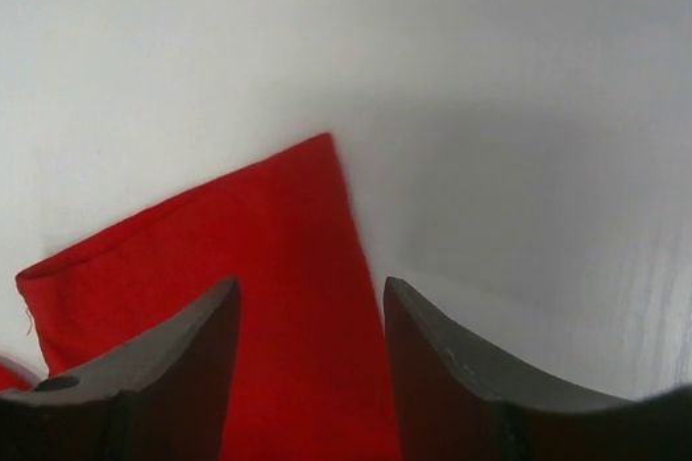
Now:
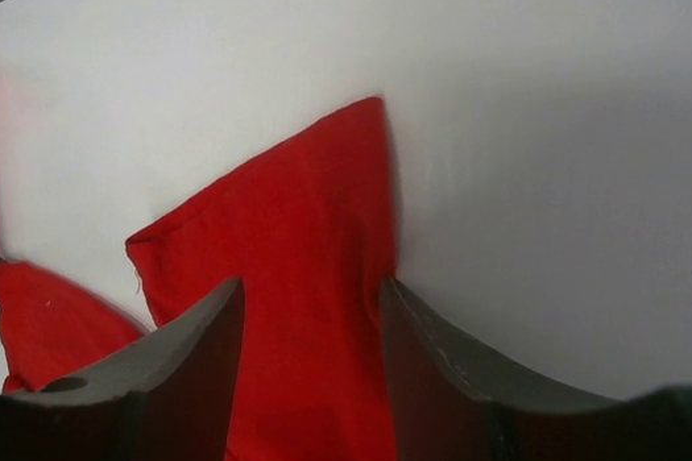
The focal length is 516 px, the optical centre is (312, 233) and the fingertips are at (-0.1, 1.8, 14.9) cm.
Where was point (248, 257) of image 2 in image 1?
[180, 288]
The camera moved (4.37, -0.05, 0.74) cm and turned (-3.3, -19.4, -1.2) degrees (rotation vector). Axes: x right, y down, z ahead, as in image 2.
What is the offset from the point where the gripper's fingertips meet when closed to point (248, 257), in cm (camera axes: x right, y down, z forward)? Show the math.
Match in image 1: (180, 288)
Lens distortion: small
With the camera's turn undone = (180, 288) rotated by (3.3, 19.4, 1.2) degrees = (357, 256)
Parallax in x = 357 - 248 = 109 px
Pixels from centre = 357 - 312 = 45 px
Depth = (focal length * move right - pixels from centre * move ahead) / parallax = (516 * 4.37 - 45 * 0.74) / 109 = (2254.92 - 33.3) / 109 = 2221.62 / 109 = 20.4 cm
Right of the camera = (x - centre x) * depth / focal length = (248 - 312) * 20.4 / 516 = -2.5 cm
Down from the camera = (y - centre y) * depth / focal length = (257 - 233) * 20.4 / 516 = 0.9 cm
Offset = (right, down, depth) - fingertips = (-2.5, 0.9, 20.4) - (-0.1, 1.8, 14.9) = (-2.4, -0.9, 5.5) cm
Would the fingertips close on that exact spot? no
